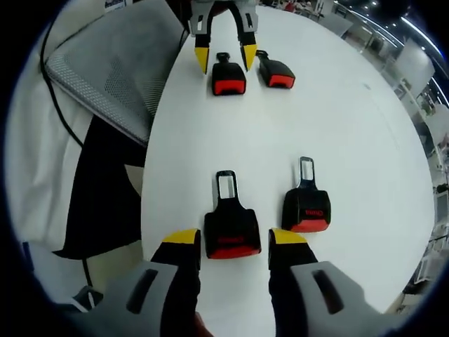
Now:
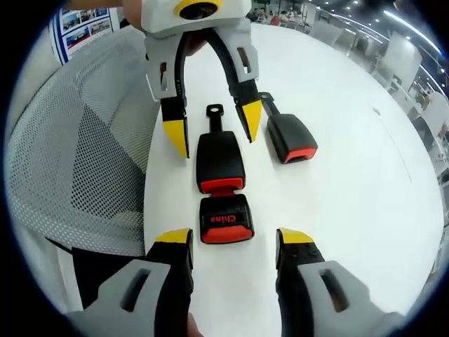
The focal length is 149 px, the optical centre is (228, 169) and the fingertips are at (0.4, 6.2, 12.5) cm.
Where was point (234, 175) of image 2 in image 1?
[239, 79]
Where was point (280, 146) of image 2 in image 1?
[266, 76]
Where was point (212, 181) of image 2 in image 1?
[224, 81]
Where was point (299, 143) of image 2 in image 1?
[280, 72]
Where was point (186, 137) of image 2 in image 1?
[207, 59]
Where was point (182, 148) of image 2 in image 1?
[204, 65]
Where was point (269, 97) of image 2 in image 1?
[264, 53]
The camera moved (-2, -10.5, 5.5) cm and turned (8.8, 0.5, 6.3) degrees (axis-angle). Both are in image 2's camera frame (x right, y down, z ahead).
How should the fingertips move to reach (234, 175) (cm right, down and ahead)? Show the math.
Same point in image 1: (239, 79)
Lens distortion: too large to triangulate
Depth by eye: about 15.1 cm
Right of the camera = (x - centre x) * depth / focal length = (234 - 228) * 15.1 / 149 = 0.6 cm
Down from the camera = (y - centre y) * depth / focal length = (175 - 169) * 15.1 / 149 = 0.6 cm
Offset = (right, down, depth) - fingertips = (0.6, 0.6, 15.1) - (0.4, 6.2, 12.5) = (0.2, -5.6, 2.6) cm
Would closing now pinch that exact spot? no
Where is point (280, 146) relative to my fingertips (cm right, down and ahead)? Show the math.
Same point in image 1: (266, 76)
Lens distortion: too large to triangulate
Depth by eye: about 18.5 cm
Right of the camera: about 6.7 cm
Down from the camera: about -3.0 cm
Offset = (right, down, depth) - fingertips = (6.7, -3.0, 18.5) - (0.4, 6.2, 12.5) = (6.3, -9.2, 6.0) cm
Would closing now pinch that exact spot? no
